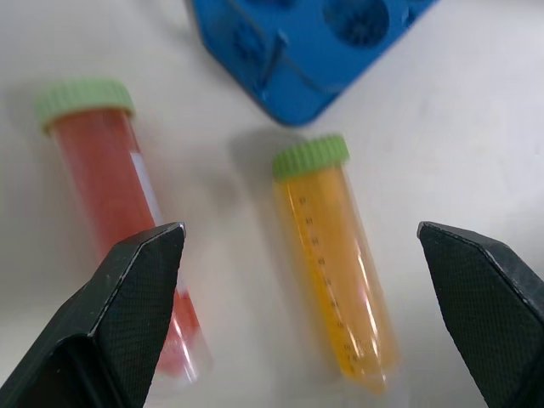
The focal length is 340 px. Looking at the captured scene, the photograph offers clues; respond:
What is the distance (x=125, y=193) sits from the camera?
0.122m

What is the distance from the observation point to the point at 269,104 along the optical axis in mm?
158

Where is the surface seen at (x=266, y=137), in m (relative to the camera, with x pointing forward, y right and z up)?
(0.162, -0.003, 0.033)

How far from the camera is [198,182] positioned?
0.150m

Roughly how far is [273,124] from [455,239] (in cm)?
10.5

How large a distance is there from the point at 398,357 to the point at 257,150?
0.383ft

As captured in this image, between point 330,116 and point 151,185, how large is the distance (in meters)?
0.093

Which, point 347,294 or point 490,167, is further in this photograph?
point 490,167

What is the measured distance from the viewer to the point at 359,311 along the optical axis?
0.461ft

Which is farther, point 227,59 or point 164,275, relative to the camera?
point 227,59

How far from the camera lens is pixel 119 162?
123 millimetres

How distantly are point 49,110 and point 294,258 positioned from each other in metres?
0.114

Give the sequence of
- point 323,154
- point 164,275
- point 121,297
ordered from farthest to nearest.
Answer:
point 323,154 > point 164,275 > point 121,297

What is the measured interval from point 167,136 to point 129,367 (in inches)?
4.21

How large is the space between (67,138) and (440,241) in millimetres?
126

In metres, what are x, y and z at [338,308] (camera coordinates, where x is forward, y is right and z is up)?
(0.141, 0.027, -0.043)

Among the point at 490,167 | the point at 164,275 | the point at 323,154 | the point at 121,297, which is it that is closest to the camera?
the point at 121,297

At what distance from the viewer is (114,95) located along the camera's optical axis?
0.126 meters

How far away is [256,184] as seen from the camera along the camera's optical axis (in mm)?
157

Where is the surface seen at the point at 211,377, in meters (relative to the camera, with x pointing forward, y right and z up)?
(0.139, -0.026, -0.072)

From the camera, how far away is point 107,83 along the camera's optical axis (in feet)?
0.414

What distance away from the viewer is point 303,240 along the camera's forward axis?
0.144 metres
